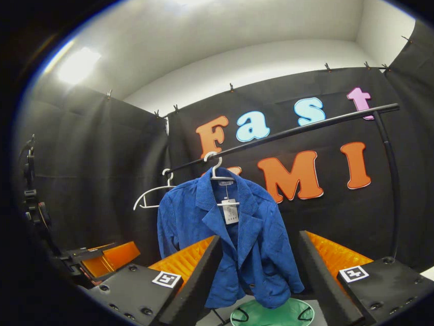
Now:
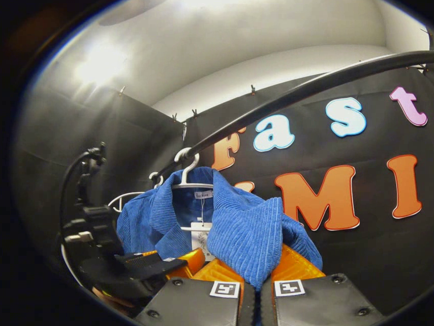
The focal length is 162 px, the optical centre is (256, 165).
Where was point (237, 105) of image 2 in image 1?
[217, 102]
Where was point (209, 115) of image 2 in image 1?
[191, 110]
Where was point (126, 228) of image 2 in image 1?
[172, 212]
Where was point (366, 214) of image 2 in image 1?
[328, 186]
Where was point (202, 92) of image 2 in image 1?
[175, 85]
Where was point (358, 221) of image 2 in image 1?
[322, 191]
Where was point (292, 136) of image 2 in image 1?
[268, 129]
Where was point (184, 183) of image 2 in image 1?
[214, 177]
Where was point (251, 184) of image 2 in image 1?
[238, 168]
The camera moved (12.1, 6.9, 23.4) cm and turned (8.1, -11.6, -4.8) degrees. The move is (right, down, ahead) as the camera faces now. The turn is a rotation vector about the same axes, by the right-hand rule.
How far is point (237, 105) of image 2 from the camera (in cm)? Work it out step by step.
Same point in image 1: (217, 102)
Lens distortion: too large to triangulate
Depth ≈ 112.4 cm
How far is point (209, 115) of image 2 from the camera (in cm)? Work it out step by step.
Same point in image 1: (191, 110)
Lens distortion: too large to triangulate
Depth ≈ 125.6 cm
